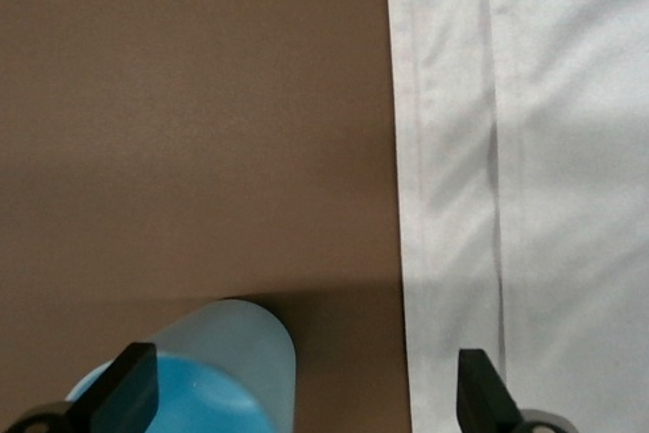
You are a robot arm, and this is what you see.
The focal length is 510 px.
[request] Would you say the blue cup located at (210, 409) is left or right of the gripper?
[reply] left
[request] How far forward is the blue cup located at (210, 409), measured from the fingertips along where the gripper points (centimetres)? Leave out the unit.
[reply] 5.5
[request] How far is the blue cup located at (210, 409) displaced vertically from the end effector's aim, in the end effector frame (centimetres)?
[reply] 4.5 down
